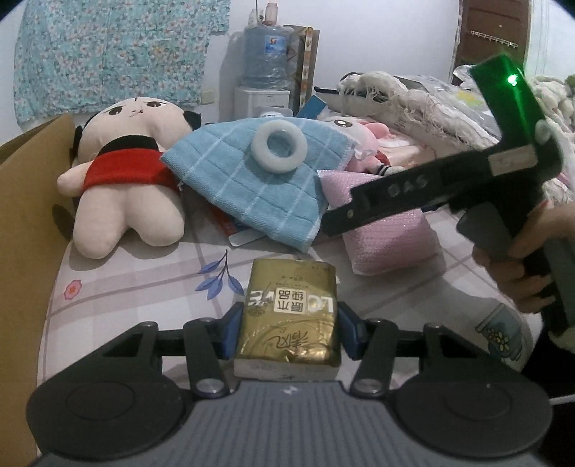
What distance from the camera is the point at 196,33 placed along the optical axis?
107.4cm

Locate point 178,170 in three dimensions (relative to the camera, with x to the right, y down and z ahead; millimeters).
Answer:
(-88, -61, 200)

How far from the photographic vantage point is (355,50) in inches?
55.87

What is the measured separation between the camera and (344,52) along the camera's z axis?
55.52 inches

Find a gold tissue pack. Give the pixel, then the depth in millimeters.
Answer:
[290,316], 121 millimeters

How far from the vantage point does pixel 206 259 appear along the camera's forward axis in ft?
0.667

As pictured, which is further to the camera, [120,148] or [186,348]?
[120,148]

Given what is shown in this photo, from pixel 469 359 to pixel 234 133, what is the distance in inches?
9.32

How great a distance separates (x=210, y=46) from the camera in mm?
1161

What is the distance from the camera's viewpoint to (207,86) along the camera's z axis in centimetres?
131.8

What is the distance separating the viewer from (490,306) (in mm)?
180

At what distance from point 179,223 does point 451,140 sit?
356mm

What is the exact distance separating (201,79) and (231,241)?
4.851ft

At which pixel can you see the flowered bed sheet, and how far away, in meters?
(144,286), 0.175 meters

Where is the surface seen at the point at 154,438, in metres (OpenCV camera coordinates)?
(-0.027, 0.039, 0.039)

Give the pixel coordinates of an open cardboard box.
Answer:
[25,216]

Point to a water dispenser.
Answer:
(265, 54)

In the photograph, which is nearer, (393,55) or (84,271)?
(84,271)

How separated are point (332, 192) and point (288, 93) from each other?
1.370 meters

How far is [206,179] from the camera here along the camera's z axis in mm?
206

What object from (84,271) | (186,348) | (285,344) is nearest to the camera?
(186,348)
